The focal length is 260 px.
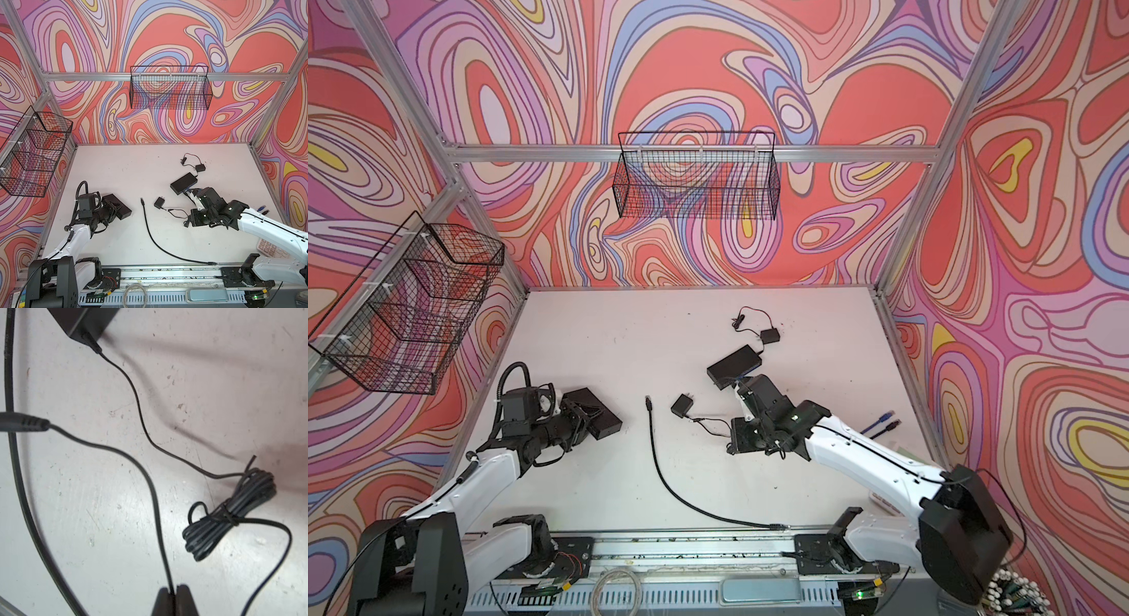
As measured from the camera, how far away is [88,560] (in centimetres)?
22.7

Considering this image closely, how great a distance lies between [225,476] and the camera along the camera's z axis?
0.543 feet

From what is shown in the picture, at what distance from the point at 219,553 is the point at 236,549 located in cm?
1.2

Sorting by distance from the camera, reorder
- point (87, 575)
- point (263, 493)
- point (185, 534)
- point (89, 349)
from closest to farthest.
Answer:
point (263, 493), point (185, 534), point (89, 349), point (87, 575)

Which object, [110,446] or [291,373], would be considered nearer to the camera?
[291,373]

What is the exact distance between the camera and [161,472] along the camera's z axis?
18.5 centimetres

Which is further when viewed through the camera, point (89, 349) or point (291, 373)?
point (89, 349)

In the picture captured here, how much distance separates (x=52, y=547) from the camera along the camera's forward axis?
244 mm

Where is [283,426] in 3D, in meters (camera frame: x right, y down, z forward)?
(0.076, -0.020, 0.147)

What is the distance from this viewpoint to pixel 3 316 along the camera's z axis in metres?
0.241

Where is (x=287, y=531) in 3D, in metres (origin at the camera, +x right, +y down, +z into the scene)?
(0.080, 0.039, 0.153)

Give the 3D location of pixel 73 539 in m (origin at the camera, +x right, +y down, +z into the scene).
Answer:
(-0.068, 0.061, 0.232)

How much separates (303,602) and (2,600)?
0.286 metres

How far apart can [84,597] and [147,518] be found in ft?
0.316

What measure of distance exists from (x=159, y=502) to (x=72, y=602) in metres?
0.124

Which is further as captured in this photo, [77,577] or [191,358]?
[77,577]

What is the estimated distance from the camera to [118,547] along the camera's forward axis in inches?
8.30

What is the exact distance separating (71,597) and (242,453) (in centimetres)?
18.9

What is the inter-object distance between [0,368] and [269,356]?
0.236 m

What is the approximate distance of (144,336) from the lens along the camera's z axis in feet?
0.591

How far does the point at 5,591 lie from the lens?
284mm

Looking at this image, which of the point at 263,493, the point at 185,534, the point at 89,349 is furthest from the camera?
the point at 89,349

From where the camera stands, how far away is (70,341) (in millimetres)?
209
